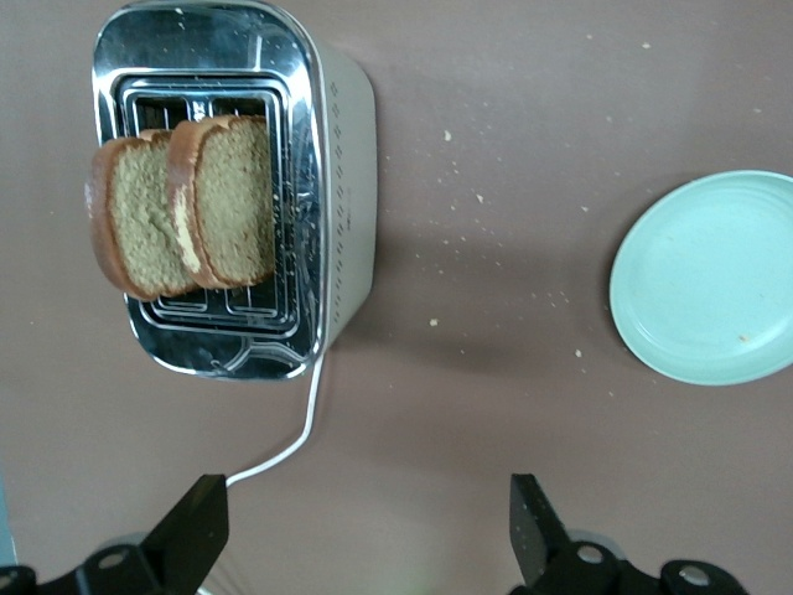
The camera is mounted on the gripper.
* **the pale green plate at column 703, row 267 offset left or right of the fingertips:** 29.2 centimetres right
* **tool-frame move to the bread slice at column 218, row 155:** 9.6 centimetres left, 13.7 centimetres up, 12.6 centimetres forward
* **Image vertical correction to aim the gripper at the pale green plate:** Up
